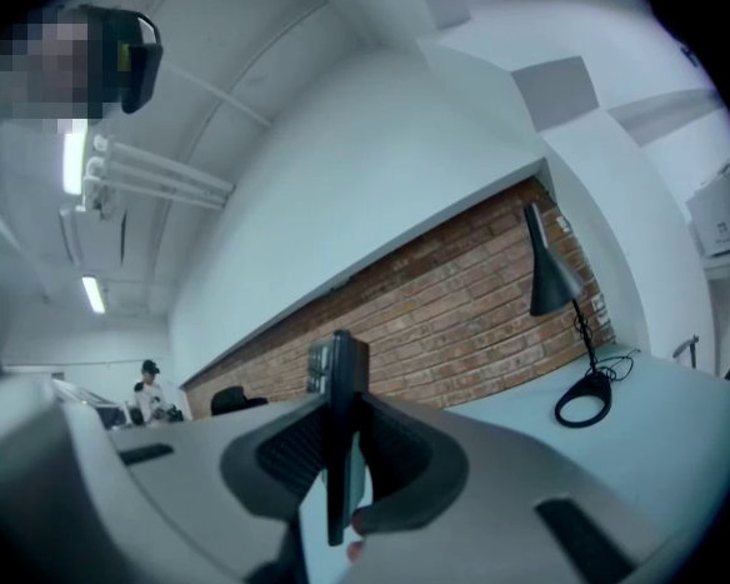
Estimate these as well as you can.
For this image, determine the depth of point (516, 344). Use m. Answer: 0.541
For this image, determine the depth of point (259, 200). Use m. Answer: 1.093
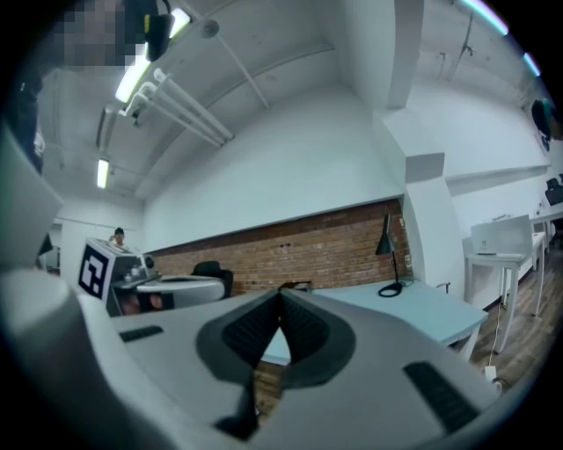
For this image, determine the depth of point (310, 132). Use m. Answer: 1.151
For this image, determine the depth of point (218, 146). Use m. Answer: 1.626
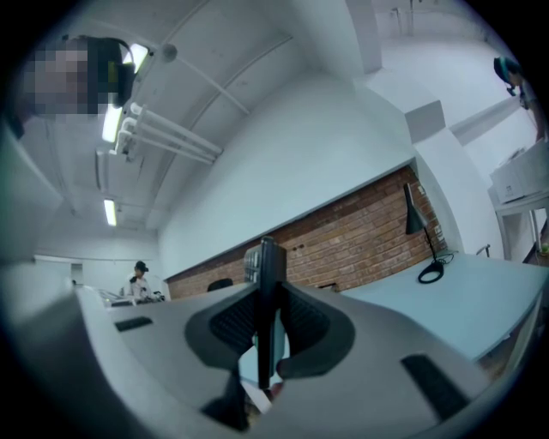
For this image, determine the depth of point (394, 243). Use m. Answer: 0.687
For this image, determine the depth of point (231, 212). Use m. Answer: 1.342
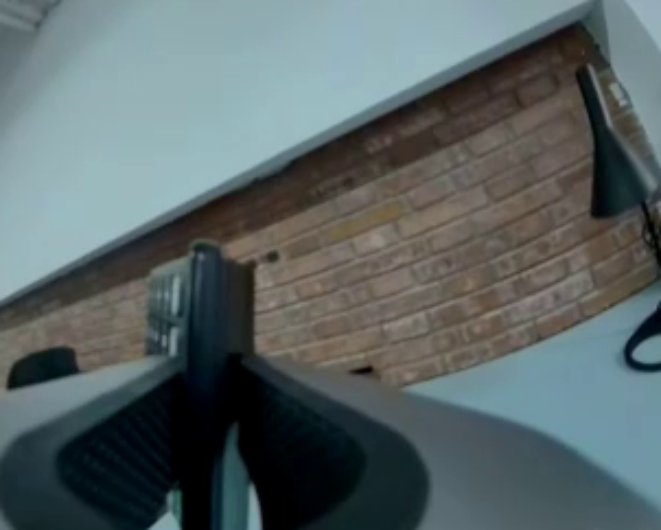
For this image, determine the depth of point (93, 336). Use m. Answer: 1.119
For this image, determine the depth of point (270, 182). Use m. Answer: 0.897
